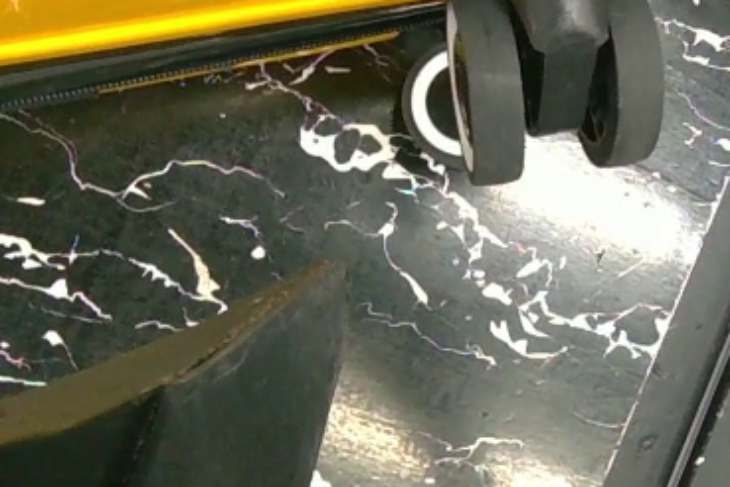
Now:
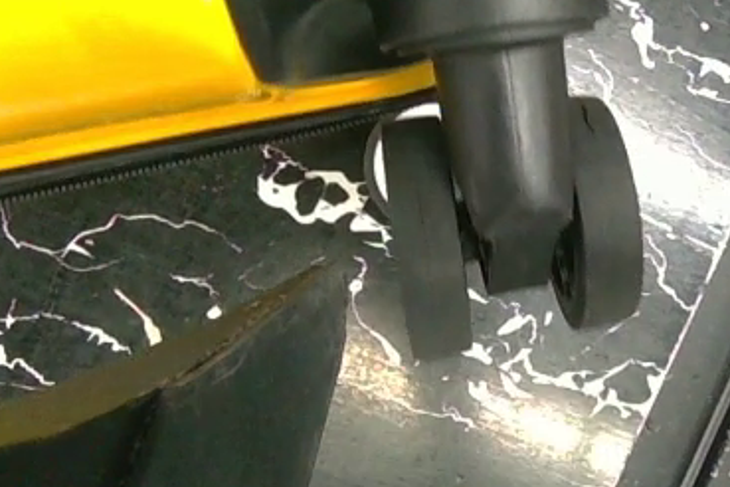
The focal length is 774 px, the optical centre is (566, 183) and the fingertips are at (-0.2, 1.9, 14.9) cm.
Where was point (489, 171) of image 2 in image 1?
out of view
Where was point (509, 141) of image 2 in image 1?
out of view
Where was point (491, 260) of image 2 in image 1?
[541, 82]
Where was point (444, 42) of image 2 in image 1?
out of view
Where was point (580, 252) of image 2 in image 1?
[613, 97]
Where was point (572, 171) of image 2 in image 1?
[606, 7]
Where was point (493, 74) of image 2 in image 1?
out of view
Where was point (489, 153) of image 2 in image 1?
out of view
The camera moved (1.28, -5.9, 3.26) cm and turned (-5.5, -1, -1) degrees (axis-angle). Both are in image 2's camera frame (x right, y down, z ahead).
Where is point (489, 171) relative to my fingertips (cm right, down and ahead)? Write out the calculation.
Same point in image 1: out of view, so can't triangulate
Depth by eye ≈ 14.1 cm
Right of the camera = (x - centre x) × depth / focal length = (489 - 566) × 14.1 / 774 = -1.4 cm
Down from the camera = (y - centre y) × depth / focal length = (171 - 183) × 14.1 / 774 = -0.2 cm
From the fingertips = (right, down, depth) - fingertips = (-1.4, -0.2, 14.1) - (-0.2, 1.9, 14.9) = (-1.2, -2.1, -0.8) cm
Is that point where the fingertips would close? no
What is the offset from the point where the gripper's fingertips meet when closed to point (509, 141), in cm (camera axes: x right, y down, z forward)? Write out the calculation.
Same point in image 1: out of view, so can't triangulate
Depth by eye ≈ 14.0 cm
Right of the camera = (x - centre x) × depth / focal length = (509 - 566) × 14.0 / 774 = -1.0 cm
Down from the camera = (y - centre y) × depth / focal length = (141 - 183) × 14.0 / 774 = -0.8 cm
From the fingertips = (right, down, depth) - fingertips = (-1.0, -0.8, 14.0) - (-0.2, 1.9, 14.9) = (-0.8, -2.7, -0.9) cm
Is that point where the fingertips would close? no
